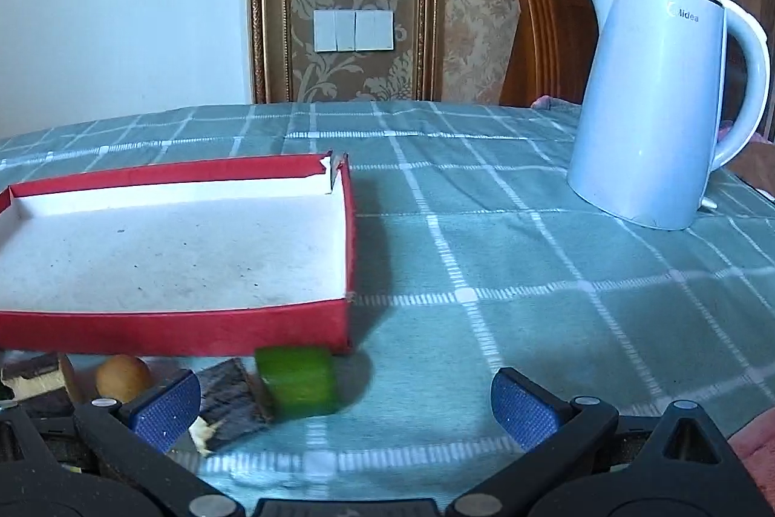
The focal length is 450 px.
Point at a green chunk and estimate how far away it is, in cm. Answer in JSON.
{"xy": [299, 382], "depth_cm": 17.7}
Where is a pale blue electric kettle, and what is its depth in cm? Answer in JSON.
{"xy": [659, 104], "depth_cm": 30.6}
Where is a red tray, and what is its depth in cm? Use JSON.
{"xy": [127, 327], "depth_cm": 20.0}
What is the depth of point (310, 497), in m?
0.158
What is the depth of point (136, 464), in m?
0.064
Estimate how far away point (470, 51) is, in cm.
101.3
